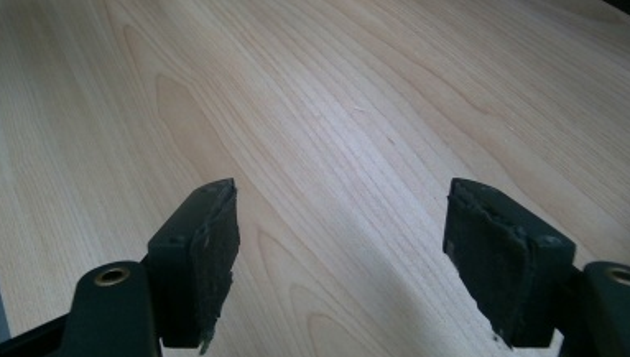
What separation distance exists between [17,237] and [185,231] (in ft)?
0.61

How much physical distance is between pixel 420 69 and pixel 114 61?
0.649 ft

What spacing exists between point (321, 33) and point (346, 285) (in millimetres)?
152

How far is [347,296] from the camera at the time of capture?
15.7 cm

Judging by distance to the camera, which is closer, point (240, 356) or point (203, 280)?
point (203, 280)

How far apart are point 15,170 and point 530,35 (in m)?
0.31

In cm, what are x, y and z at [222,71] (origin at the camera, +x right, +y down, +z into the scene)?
(-5.7, -6.6, 22.1)

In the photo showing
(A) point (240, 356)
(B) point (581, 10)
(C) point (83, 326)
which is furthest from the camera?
(B) point (581, 10)

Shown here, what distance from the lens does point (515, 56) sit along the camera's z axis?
0.643ft

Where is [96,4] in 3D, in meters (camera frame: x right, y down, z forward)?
(-0.164, -0.130, 0.266)

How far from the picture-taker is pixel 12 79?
0.25 m

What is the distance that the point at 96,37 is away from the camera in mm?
252

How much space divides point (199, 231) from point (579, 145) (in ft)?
0.59

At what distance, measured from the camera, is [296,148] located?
19.1 centimetres

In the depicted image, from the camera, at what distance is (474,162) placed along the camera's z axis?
17.4 centimetres

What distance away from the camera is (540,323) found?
0.233 ft

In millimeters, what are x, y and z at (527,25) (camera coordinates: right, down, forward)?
(120, -87, 203)

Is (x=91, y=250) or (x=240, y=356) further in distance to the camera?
(x=91, y=250)

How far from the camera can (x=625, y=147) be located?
16.7 cm

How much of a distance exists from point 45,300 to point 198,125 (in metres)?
0.12

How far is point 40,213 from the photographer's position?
198 millimetres

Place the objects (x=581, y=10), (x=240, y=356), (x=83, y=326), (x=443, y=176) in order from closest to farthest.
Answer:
1. (x=83, y=326)
2. (x=240, y=356)
3. (x=443, y=176)
4. (x=581, y=10)

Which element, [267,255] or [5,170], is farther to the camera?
[5,170]
